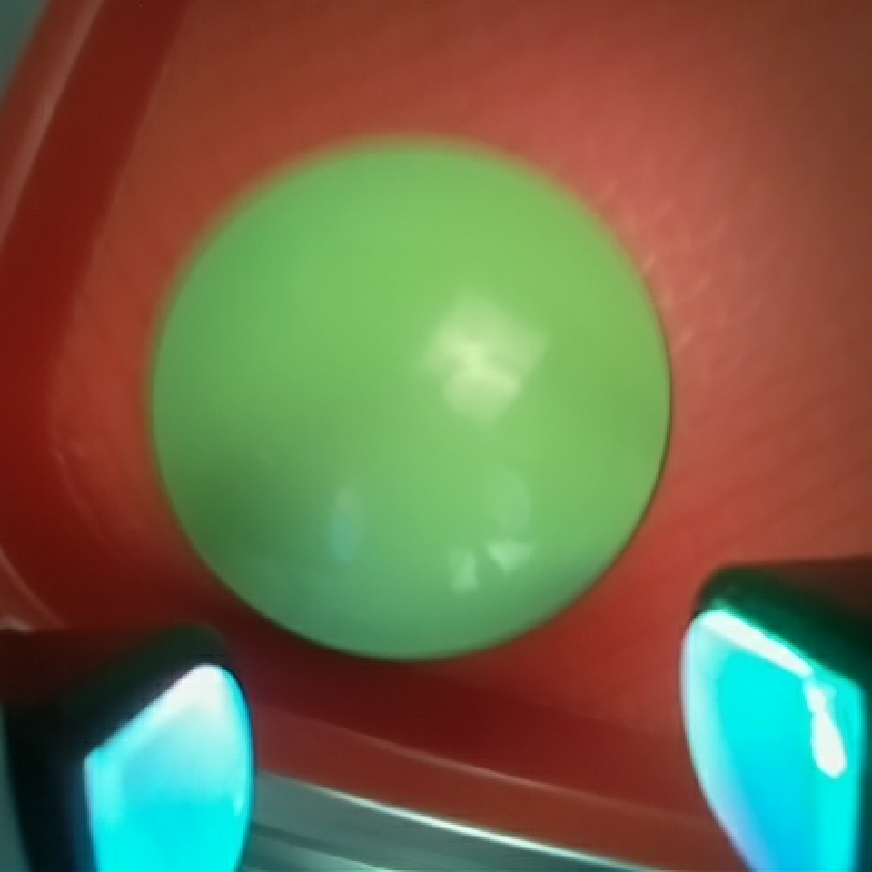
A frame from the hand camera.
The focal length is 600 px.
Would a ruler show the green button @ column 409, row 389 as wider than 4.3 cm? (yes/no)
yes
